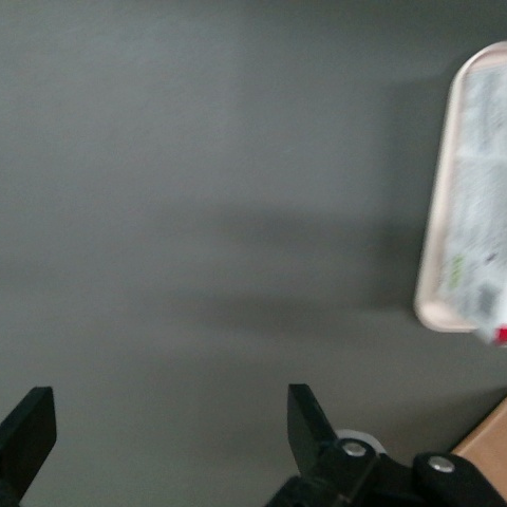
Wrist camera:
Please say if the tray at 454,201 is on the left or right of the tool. right
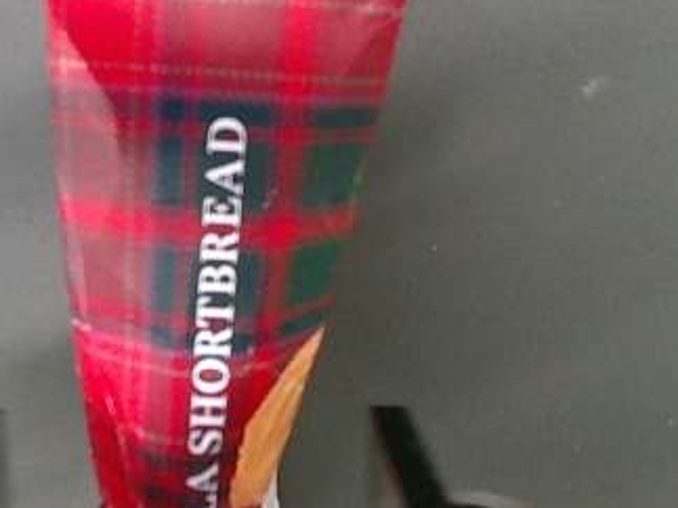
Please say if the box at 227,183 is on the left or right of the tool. right
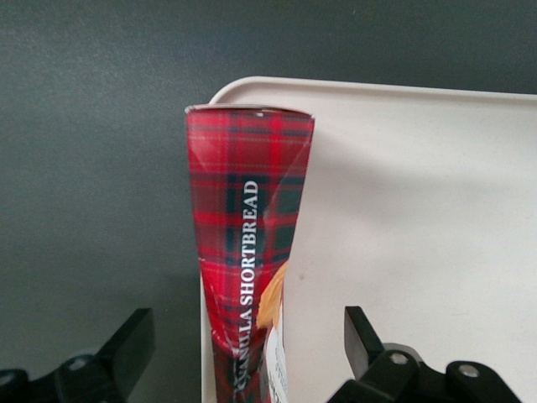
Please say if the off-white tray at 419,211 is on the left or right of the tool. right
